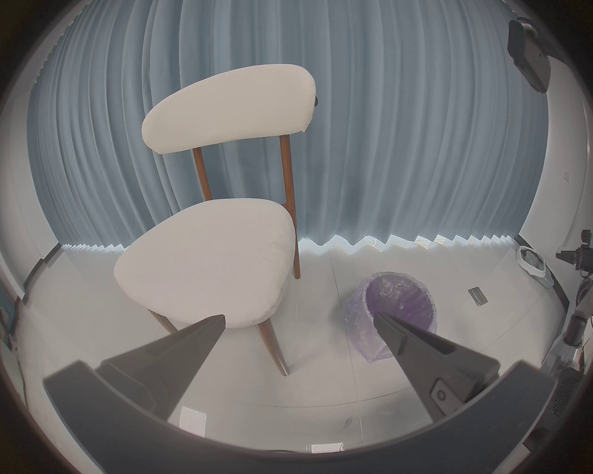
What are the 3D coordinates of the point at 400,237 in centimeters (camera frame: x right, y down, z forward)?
(69.0, -0.8, 95.6)

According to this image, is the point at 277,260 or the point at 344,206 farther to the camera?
the point at 344,206

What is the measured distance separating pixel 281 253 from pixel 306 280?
53.3cm

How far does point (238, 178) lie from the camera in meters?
0.667

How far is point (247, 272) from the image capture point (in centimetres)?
22.8

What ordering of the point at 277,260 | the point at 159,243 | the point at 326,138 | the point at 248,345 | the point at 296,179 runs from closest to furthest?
the point at 277,260 < the point at 159,243 < the point at 248,345 < the point at 326,138 < the point at 296,179

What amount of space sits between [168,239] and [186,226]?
5.6cm

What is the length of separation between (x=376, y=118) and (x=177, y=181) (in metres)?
0.925

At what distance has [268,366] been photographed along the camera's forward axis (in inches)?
17.83

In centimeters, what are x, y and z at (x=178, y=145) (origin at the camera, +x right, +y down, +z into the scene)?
(-34.3, -26.9, 35.7)

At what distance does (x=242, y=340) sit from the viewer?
1.723 ft

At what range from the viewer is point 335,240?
0.987 m

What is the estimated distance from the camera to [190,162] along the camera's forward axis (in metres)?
0.601

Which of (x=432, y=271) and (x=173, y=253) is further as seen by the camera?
(x=432, y=271)

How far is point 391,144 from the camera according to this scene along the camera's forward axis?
64.6 centimetres

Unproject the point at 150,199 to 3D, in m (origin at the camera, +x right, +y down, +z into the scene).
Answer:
(-0.803, -0.215, 0.674)

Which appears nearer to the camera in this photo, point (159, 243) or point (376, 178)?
point (159, 243)

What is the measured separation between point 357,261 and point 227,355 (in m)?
0.763

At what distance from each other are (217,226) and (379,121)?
707 mm

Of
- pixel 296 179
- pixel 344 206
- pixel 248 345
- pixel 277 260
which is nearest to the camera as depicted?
pixel 277 260

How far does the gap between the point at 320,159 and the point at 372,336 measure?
2.183 ft

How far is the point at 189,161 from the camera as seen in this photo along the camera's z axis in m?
0.599

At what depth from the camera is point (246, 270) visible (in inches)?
9.11
